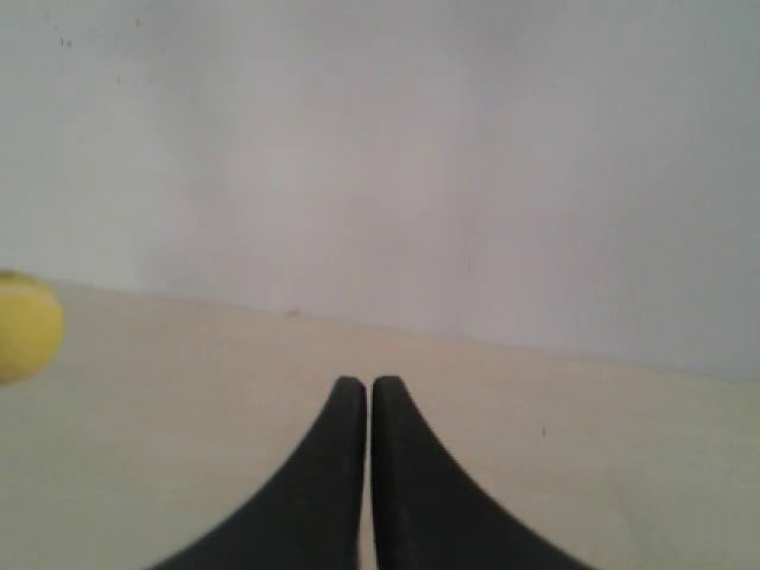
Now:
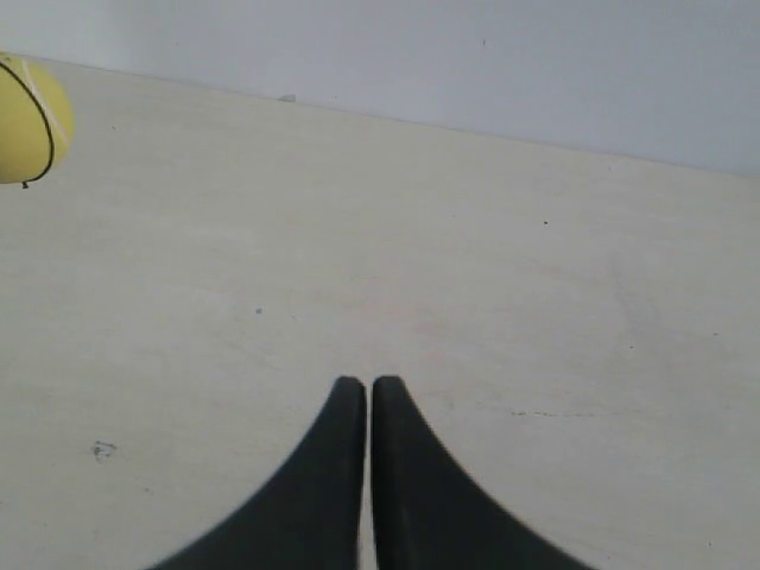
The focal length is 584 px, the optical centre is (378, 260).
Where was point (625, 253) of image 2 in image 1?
[627, 462]
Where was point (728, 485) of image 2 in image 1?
out of view
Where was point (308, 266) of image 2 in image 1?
hidden
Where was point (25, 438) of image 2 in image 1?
out of view
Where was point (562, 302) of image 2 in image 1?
[570, 519]
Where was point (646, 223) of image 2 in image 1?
[645, 429]
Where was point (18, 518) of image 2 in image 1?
out of view
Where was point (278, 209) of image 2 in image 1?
[287, 423]
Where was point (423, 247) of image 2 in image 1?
hidden
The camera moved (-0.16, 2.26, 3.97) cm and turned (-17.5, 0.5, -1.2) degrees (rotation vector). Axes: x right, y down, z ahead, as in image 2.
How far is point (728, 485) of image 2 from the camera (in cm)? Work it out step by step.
Same point in image 1: out of view, so can't triangulate
Depth ≈ 31.4 cm
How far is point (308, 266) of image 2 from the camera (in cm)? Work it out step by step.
Same point in image 1: hidden, so can't triangulate
Depth ≈ 43.4 cm
